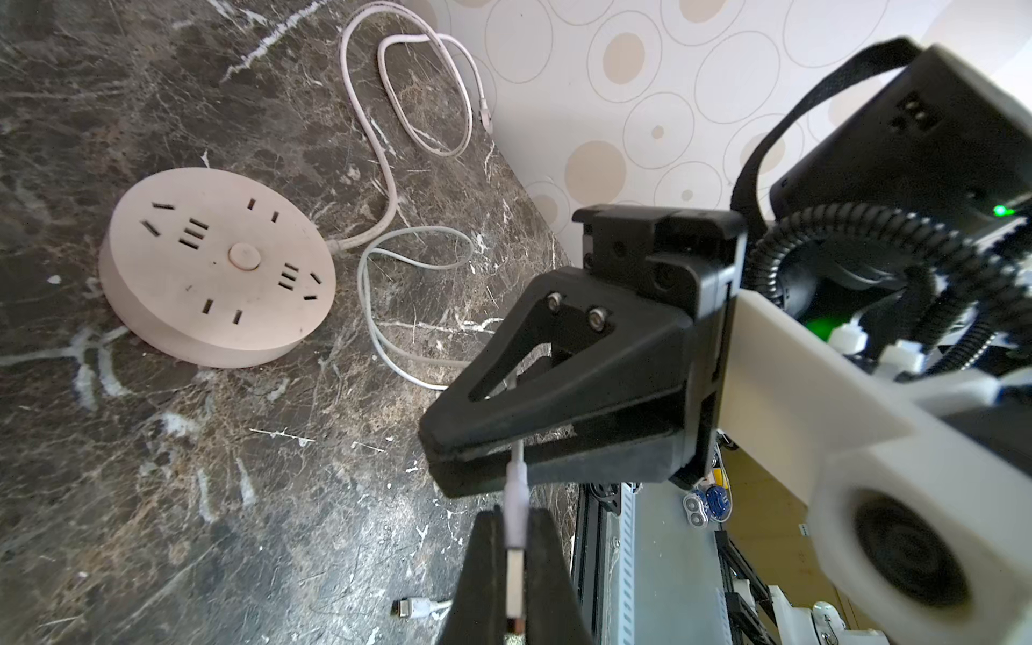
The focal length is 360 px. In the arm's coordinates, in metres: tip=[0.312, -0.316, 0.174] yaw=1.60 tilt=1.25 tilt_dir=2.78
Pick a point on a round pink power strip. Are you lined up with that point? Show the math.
Round pink power strip: at (216, 263)
Going straight down, the gripper lands at: (270, 557)
Error right in the picture: about -0.078 m
Error up in the picture: about 0.116 m
Picture right, in the arm's axes = (cos(yaw), sin(yaw)) = (cos(1.60), sin(1.60)) = (-0.029, 1.000)
Picture up, in the arm's axes = (-sin(yaw), cos(yaw)) = (-1.000, -0.029)
Move = error right * picture right + error up * picture up = -0.078 * (-0.029, 1.000) + 0.116 * (-1.000, -0.029) = (-0.114, -0.081) m
New position = tip + move = (0.312, -0.316) + (-0.114, -0.081) = (0.198, -0.397) m
Length of the move = sqrt((-0.114)^2 + (-0.081)^2) = 0.140 m
Lined up (within 0.02 m)? 0.140 >= 0.02, so no
